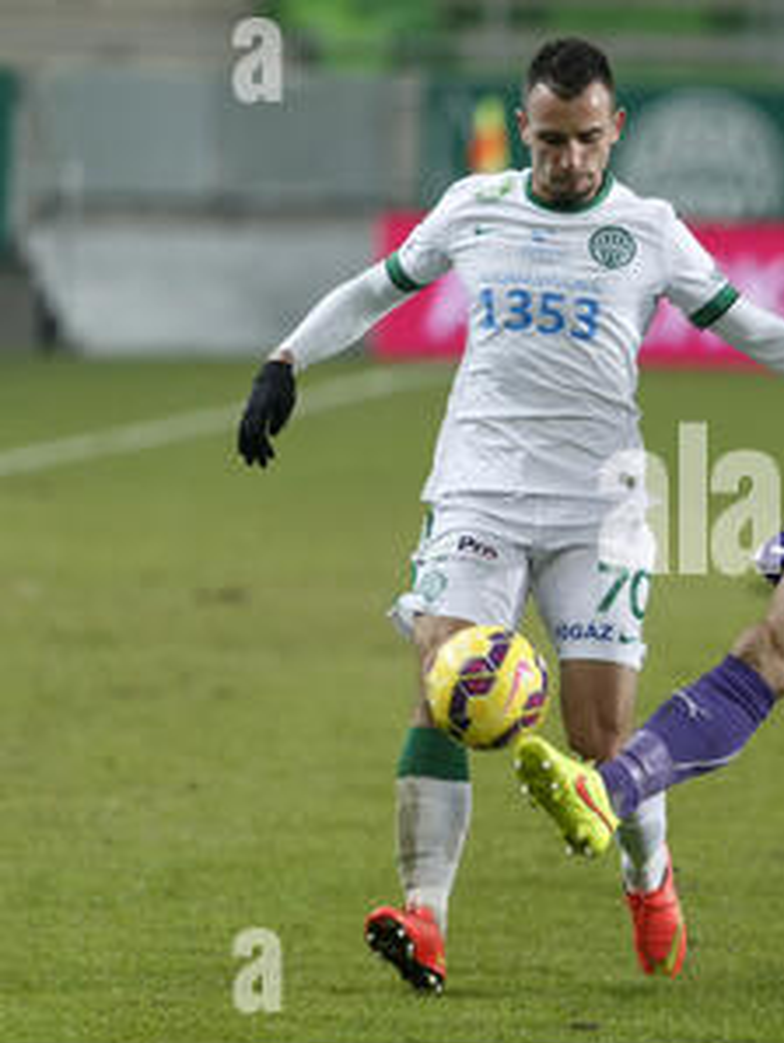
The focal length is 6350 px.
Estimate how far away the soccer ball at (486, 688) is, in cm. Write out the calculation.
Edge pixels: (485, 625), (485, 750)
Real size ≈ 27.1 cm
Size in the image = 750 - 625 = 125 px
Distance from the camera = focal length * real size / size in the image = 6350 * 27.1 / 125 = 1376.7 cm
